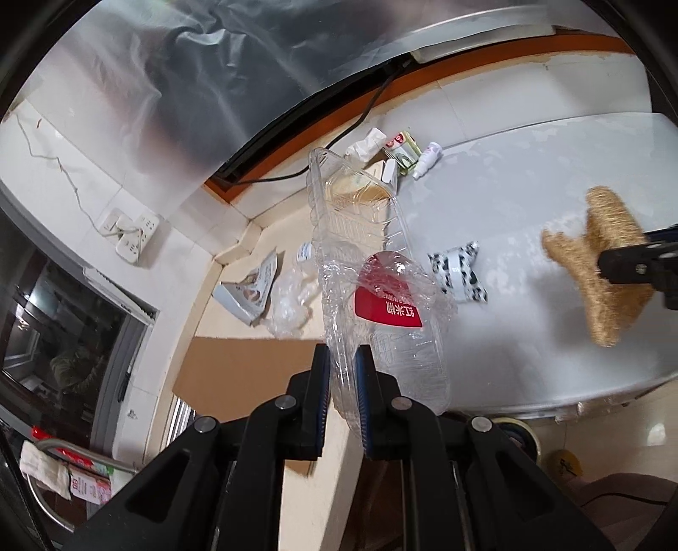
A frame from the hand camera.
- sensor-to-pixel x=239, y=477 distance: 1.8in
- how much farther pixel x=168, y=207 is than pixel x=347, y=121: 2.5in
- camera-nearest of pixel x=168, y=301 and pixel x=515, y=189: pixel x=515, y=189
